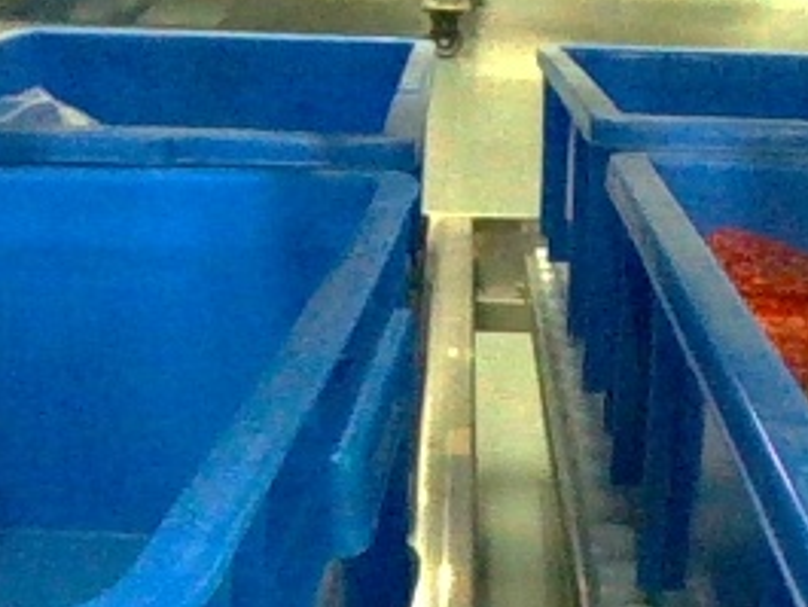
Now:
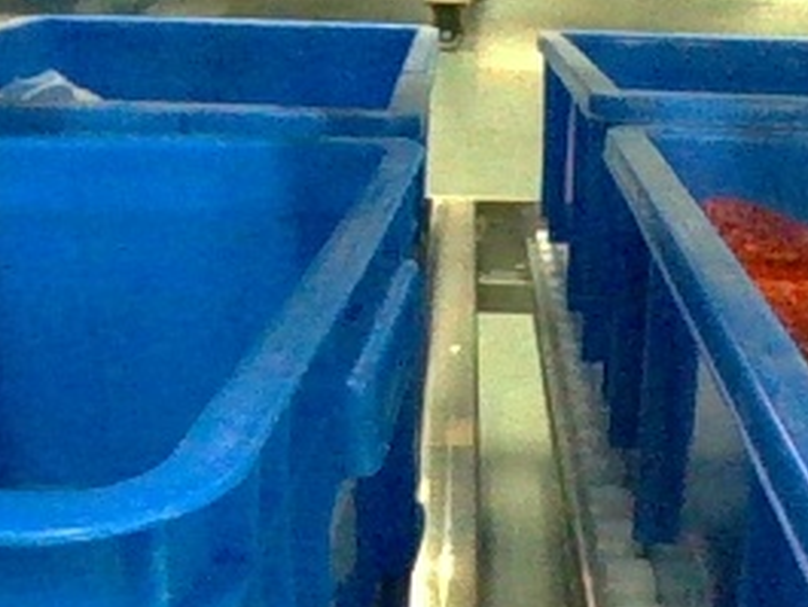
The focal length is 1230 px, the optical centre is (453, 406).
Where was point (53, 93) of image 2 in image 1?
[37, 112]
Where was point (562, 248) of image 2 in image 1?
[562, 268]
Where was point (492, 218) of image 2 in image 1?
[490, 235]
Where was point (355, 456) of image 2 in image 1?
[341, 536]
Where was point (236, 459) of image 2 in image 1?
[203, 573]
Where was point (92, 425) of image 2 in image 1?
[73, 468]
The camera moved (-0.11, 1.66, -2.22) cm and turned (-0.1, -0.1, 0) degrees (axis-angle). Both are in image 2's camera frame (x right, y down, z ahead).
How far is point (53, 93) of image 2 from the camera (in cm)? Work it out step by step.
Match in image 1: (37, 112)
Lens distortion: small
Without the rotation = (37, 112) rotated by (0.1, 0.1, 0) degrees = (39, 110)
Disparity in y = 110 - 93 = 17 px
Pixels from centre = 110 - 406 = -296 px
Depth = (focal length · move down - pixels from centre · move ahead) / disparity = (1230 · 1.66 - (-296) · (-2.22)) / 17 = (2041.8 - 657.12) / 17 = 1384.68 / 17 = 81.5 cm
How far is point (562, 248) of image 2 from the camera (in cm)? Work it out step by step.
Match in image 1: (562, 268)
Lens distortion: small
Without the rotation = (562, 268) rotated by (0.1, 0.1, 0) degrees = (564, 266)
Disparity in y = 266 - 248 = 18 px
Pixels from centre = 266 - 406 = -140 px
Depth = (focal length · move down - pixels from centre · move ahead) / disparity = (1230 · 1.66 - (-140) · (-2.22)) / 18 = (2041.8 - 310.8) / 18 = 1731 / 18 = 96.2 cm
